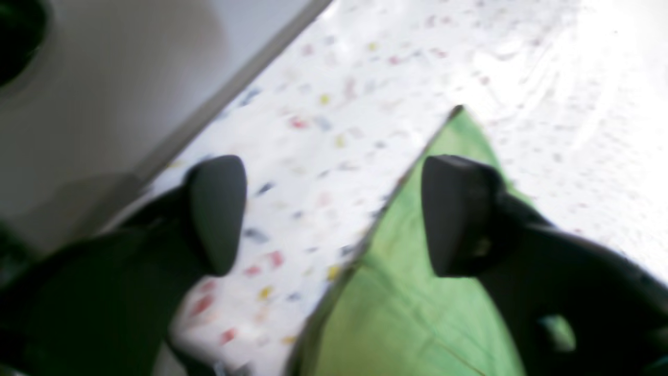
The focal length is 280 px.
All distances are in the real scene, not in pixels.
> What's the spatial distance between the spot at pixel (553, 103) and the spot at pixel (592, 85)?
Around 11.3 cm
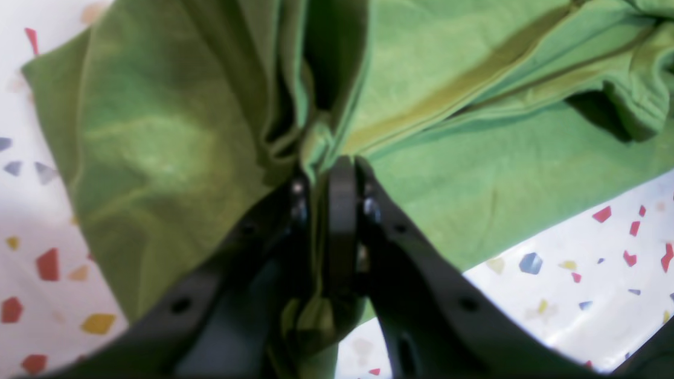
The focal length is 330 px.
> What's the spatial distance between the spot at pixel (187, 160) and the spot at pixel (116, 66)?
Around 4.4 cm
